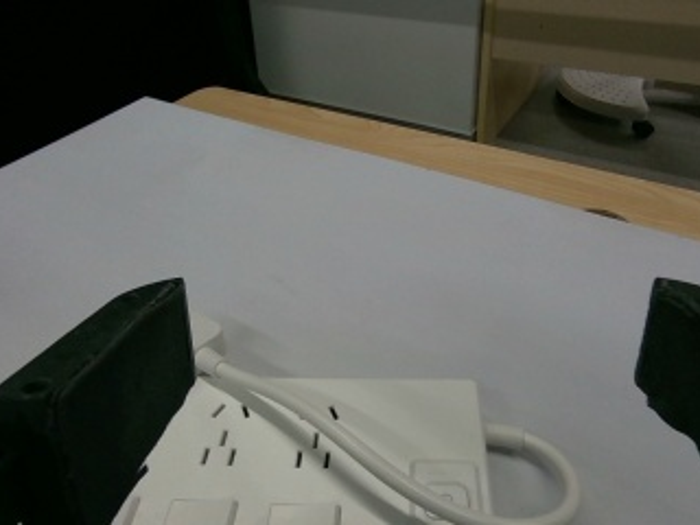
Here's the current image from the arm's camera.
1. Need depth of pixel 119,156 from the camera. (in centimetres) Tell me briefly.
The depth of pixel 119,156 is 49.7cm.
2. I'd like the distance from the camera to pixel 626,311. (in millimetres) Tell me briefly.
Measured from the camera, pixel 626,311 is 281mm away.
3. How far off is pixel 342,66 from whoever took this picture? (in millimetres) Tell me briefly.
Pixel 342,66 has a depth from the camera of 1604mm.
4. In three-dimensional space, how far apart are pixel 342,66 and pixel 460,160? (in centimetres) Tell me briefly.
Taking depth into account, pixel 342,66 and pixel 460,160 are 128.4cm apart.
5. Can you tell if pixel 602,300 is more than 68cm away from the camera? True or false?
False
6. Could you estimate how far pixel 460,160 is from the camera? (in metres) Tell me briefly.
From where the picture was taken, pixel 460,160 is about 0.457m away.
